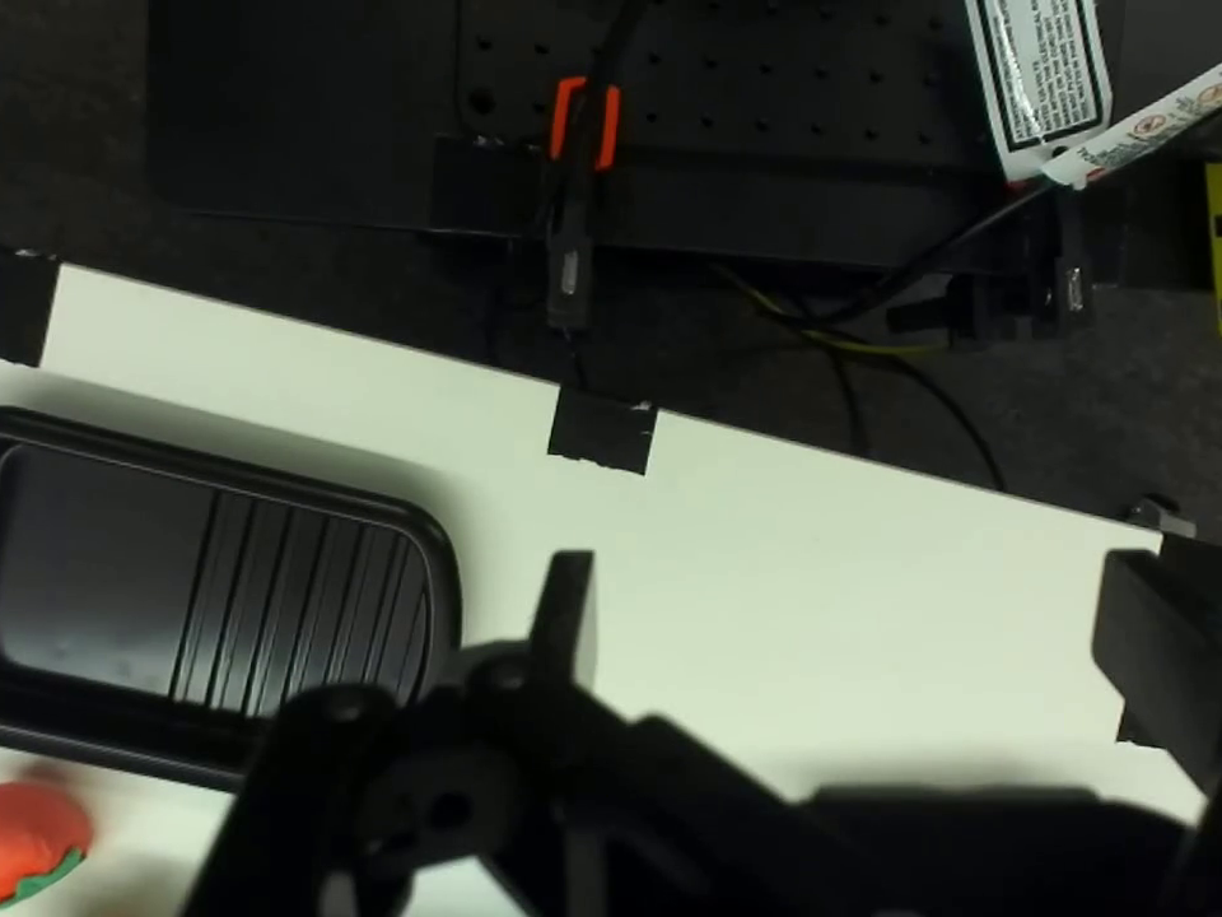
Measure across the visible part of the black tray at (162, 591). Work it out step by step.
Actual span ≈ 15.8 cm
Edge pixels: (129, 771), (205, 454)
Span in pixels = √((205 − 129)² + (771 − 454)²) = 326 px
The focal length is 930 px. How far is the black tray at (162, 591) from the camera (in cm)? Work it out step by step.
Distance = focal length × actual span ÷ span in pixels = 930 × 15.8 ÷ 326 = 45.1 cm
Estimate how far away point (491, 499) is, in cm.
47.2
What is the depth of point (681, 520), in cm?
47.8
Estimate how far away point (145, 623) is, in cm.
47.0
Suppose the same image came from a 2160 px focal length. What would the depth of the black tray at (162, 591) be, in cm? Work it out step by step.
Distance = focal length × actual span ÷ span in pixels = 2160 × 15.8 ÷ 326 = 104.7 cm
